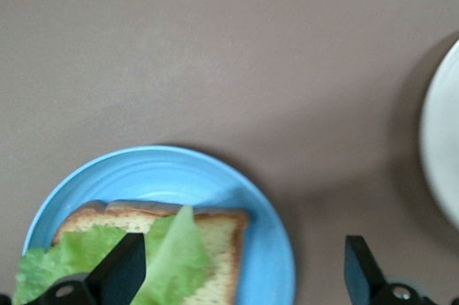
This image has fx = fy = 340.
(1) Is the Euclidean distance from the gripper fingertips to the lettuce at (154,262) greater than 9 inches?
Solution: no
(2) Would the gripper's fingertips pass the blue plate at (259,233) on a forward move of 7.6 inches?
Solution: yes
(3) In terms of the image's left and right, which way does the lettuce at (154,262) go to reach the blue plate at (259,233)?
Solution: right
